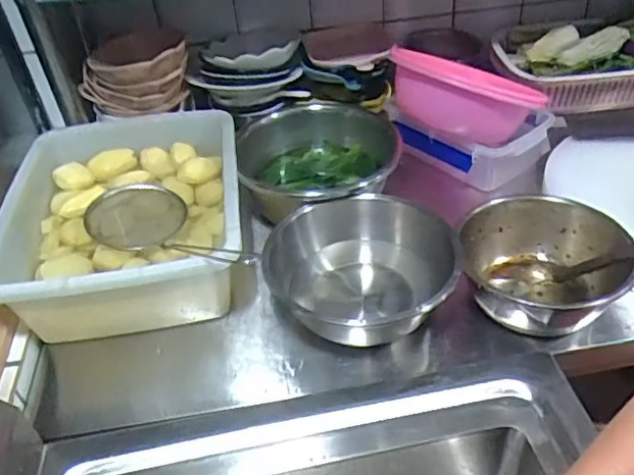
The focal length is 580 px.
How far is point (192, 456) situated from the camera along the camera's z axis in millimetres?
602

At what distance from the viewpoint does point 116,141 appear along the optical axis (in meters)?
0.943

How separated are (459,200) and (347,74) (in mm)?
309

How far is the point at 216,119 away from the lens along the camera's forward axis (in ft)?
2.889

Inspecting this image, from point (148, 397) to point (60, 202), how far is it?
1.088ft

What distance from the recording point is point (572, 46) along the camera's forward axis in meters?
1.070

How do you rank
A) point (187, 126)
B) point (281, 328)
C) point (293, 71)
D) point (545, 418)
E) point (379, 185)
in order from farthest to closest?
point (293, 71), point (187, 126), point (379, 185), point (281, 328), point (545, 418)

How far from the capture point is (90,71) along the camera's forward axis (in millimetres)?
981

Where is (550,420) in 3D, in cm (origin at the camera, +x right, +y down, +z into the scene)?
(24.3, 19.0, 60.0)

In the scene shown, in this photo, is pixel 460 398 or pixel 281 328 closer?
pixel 460 398

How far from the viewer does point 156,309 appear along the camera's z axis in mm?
730

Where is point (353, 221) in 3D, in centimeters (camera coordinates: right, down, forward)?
(5.1, -2.2, 80.0)

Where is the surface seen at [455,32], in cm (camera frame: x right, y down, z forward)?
(30.2, -44.7, 126.2)

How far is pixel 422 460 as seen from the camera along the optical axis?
2.034 feet

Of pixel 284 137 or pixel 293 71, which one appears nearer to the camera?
pixel 284 137

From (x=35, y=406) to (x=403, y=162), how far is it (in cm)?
63.7

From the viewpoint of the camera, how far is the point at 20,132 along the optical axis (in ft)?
3.490

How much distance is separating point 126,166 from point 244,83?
29.5 cm

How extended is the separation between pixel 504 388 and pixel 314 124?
1.693ft

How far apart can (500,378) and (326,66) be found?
66.5 centimetres

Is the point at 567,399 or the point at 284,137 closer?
the point at 567,399

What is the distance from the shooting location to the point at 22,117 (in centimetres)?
105.2

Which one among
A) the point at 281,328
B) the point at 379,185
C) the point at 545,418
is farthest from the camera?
the point at 379,185
